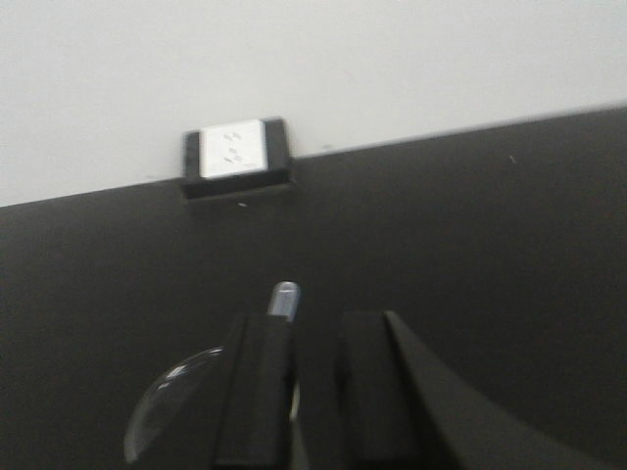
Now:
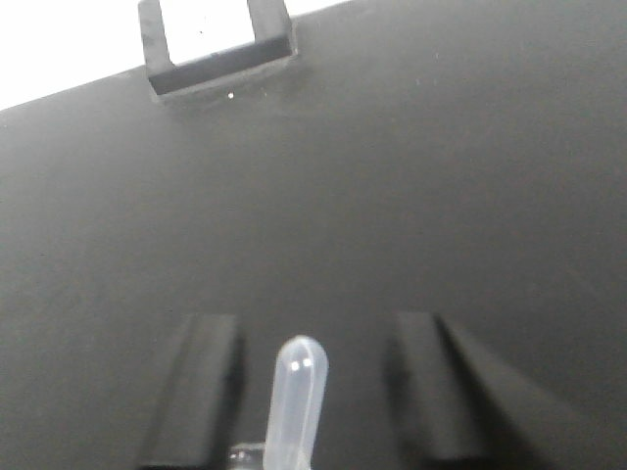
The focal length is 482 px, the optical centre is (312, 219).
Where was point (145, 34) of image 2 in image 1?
[188, 157]
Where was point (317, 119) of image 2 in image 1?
[304, 225]
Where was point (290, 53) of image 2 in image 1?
[288, 181]
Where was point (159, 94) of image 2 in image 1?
[188, 198]
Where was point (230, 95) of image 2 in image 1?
[241, 204]
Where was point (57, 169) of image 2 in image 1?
[102, 242]
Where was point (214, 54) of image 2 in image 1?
[235, 176]
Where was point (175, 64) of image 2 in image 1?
[206, 179]
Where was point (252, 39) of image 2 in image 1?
[264, 169]
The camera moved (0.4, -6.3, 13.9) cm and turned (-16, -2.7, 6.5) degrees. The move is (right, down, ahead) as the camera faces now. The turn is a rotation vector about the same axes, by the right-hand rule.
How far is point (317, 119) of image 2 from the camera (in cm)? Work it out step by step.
Match in image 1: (304, 225)
Lens distortion: small
Without the rotation = (304, 225) rotated by (16, 2.7, -6.5) degrees = (320, 87)
Shift in y = 87 - 119 = -32 px
Pixels from centre = 87 - 219 = -132 px
Depth = (focal length * move down - pixels from centre * move ahead) / shift = (482 * (-6.3) - (-132) * 13.9) / (-32) = (-3036.6 - (-1834.8)) / (-32) = -1201.8 / (-32) = 37.6 cm
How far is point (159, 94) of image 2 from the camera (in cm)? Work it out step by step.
Match in image 1: (188, 198)
Lens distortion: small
Without the rotation = (188, 198) rotated by (16, 2.7, -6.5) degrees = (197, 73)
Shift in x = 197 - 159 = 38 px
Pixels from centre = 197 - 312 = -115 px
Depth = (focal length * move right - pixels from centre * move ahead) / shift = (482 * 0.4 - (-115) * 13.9) / 38 = (192.8 - (-1598.5)) / 38 = 1791.3 / 38 = 47.1 cm
